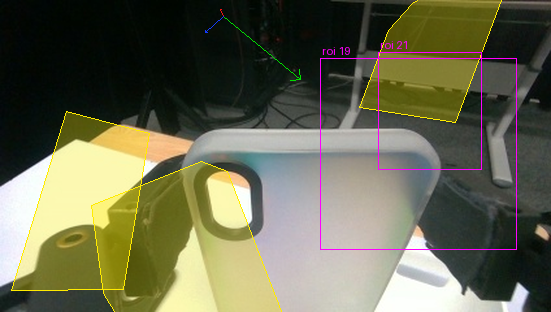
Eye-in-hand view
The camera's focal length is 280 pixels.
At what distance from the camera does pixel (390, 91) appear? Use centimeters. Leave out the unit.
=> 193.4
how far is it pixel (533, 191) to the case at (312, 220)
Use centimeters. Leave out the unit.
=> 160.1
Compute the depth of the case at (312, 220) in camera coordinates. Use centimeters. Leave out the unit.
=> 8.0
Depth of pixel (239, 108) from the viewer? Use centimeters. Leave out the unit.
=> 181.7
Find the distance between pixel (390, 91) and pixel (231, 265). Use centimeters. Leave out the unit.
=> 207.2
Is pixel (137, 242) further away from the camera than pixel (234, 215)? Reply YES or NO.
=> NO
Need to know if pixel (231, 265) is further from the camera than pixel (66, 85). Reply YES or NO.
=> NO
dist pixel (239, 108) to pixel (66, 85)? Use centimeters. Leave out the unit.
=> 93.0
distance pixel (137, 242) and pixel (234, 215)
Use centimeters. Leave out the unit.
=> 33.6
